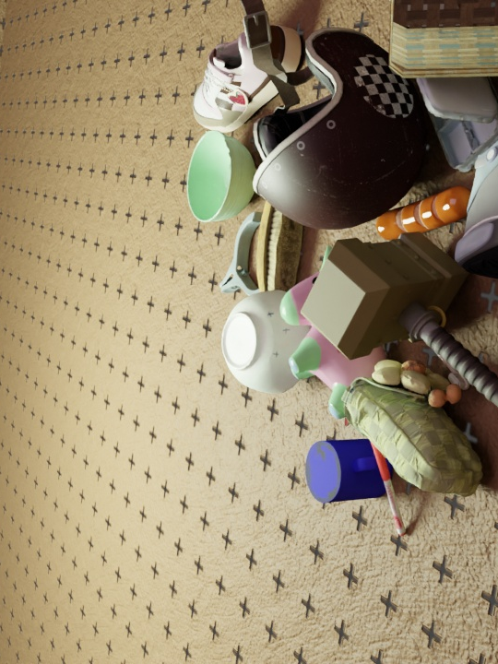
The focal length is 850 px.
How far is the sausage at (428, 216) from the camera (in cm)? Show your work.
Edges: (376, 230), (469, 195)
Real size parallel to the image plane ≈ 12.2 cm
Size in the image = √((469 - 376)² + (230 - 195)²) = 99 px
Distance = focal length · real size / size in the image = 850 · 12.2 / 99 = 104.7 cm
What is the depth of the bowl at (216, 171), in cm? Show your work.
Edges: (215, 131), (215, 222)
Real size parallel to the image plane ≈ 15.1 cm
Size in the image = 222 - 131 = 91 px
Distance = focal length · real size / size in the image = 850 · 15.1 / 91 = 141.0 cm
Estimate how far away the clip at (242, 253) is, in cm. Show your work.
Edges: (251, 213), (247, 295)
Real size parallel to the image plane ≈ 13.4 cm
Size in the image = √((251 - 247)² + (295 - 213)²) = 82 px
Distance = focal length · real size / size in the image = 850 · 13.4 / 82 = 138.9 cm
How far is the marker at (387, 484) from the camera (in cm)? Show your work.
Edges: (377, 447), (403, 535)
Real size parallel to the image plane ≈ 11.3 cm
Size in the image = √((403 - 377)² + (535 - 447)²) = 92 px
Distance = focal length · real size / size in the image = 850 · 11.3 / 92 = 104.4 cm
